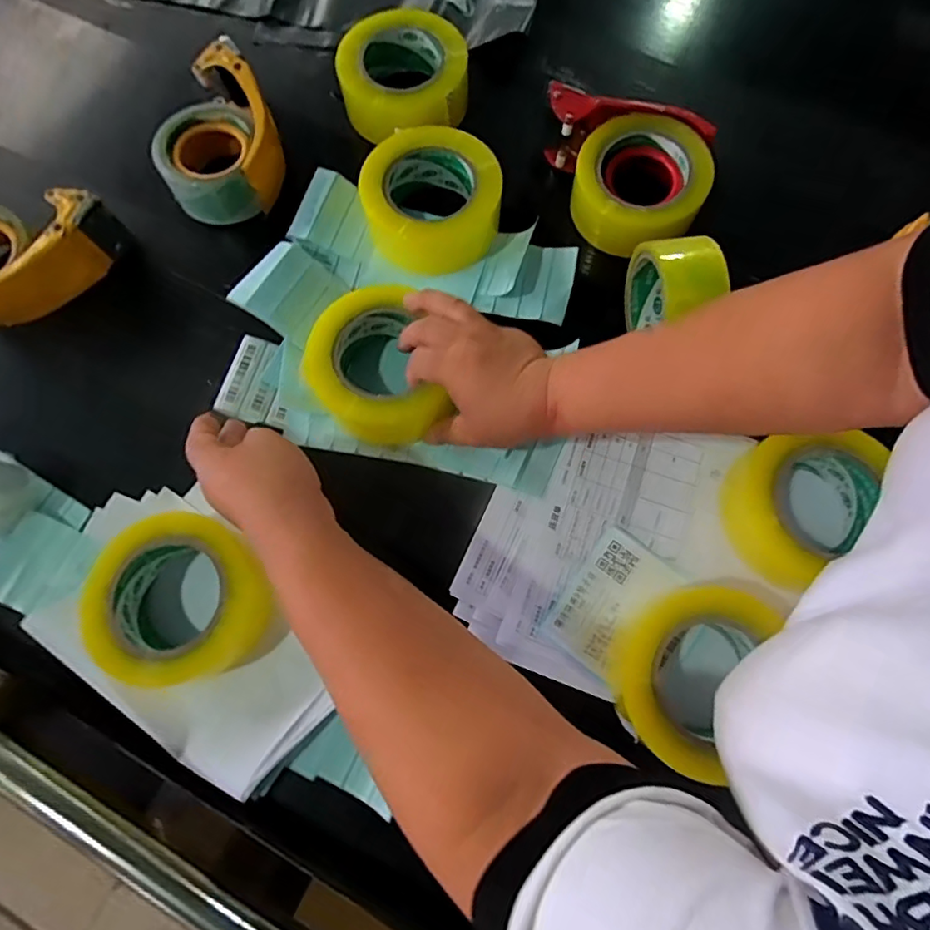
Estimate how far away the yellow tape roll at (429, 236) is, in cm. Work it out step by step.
Edges: (429, 126), (429, 276)
Physical size ~ 14.2 cm
Apparent size = 276 - 126 = 150 px
Focal length ~ 550 px
Depth = focal length * physical size / apparent size = 550 * 14.2 / 150 = 52.1 cm
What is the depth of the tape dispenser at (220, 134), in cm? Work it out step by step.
Edges: (198, 55), (267, 214)
Physical size ~ 16.8 cm
Apparent size = sqrt((267 - 198)**2 + (214 - 55)**2) = 173 px
Depth = focal length * physical size / apparent size = 550 * 16.8 / 173 = 53.4 cm
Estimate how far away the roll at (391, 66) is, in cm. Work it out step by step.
Edges: (381, 11), (381, 141)
Physical size ~ 13.3 cm
Apparent size = 141 - 11 = 130 px
Depth = focal length * physical size / apparent size = 550 * 13.3 / 130 = 56.3 cm
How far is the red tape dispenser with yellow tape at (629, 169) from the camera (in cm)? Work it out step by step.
Edges: (625, 98), (625, 257)
Physical size ~ 15.0 cm
Apparent size = 257 - 98 = 159 px
Depth = focal length * physical size / apparent size = 550 * 15.0 / 159 = 51.9 cm
